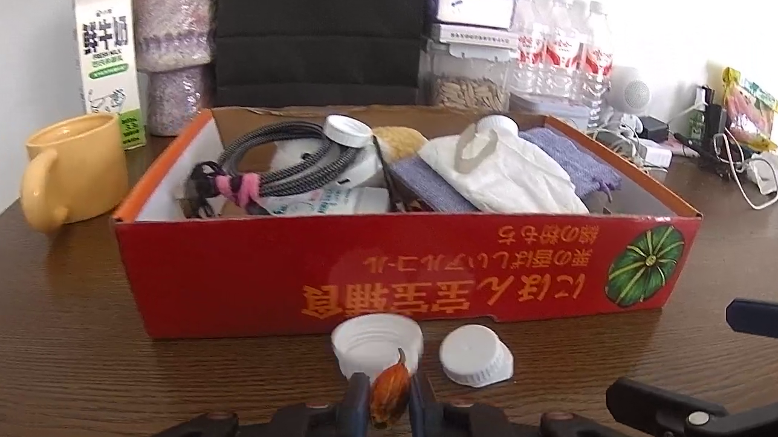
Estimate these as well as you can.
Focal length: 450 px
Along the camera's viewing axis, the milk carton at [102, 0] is 38 cm out.
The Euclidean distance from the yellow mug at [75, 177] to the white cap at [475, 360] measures 34 cm.
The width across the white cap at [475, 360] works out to 3 cm.
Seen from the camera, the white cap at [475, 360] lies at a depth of 21 cm.
